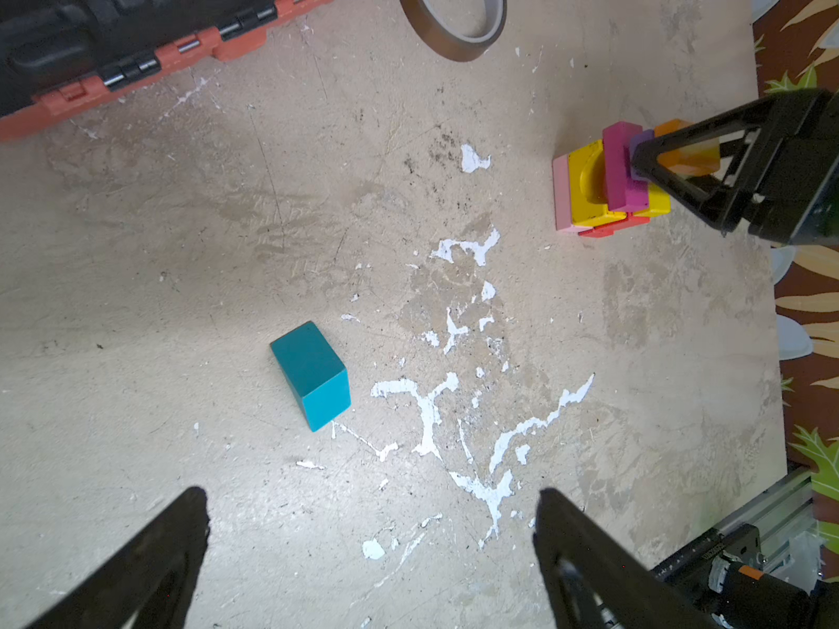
Edge to edge, the teal box-shaped block near (x=312, y=368) spans 3.0 cm.
Based on the photo, the length of the teal box-shaped block near (x=312, y=368) is estimated at 5.6 cm.
Straight-line distance, the pink block near (x=627, y=191) to the teal box-shaped block near (x=312, y=368): 26.1 cm.
Of the teal box-shaped block near (x=312, y=368) and the pink block near (x=627, y=191), the camera is closer to the teal box-shaped block.
From the lens, the yellow block near (x=589, y=199) is about 29.1 cm away.
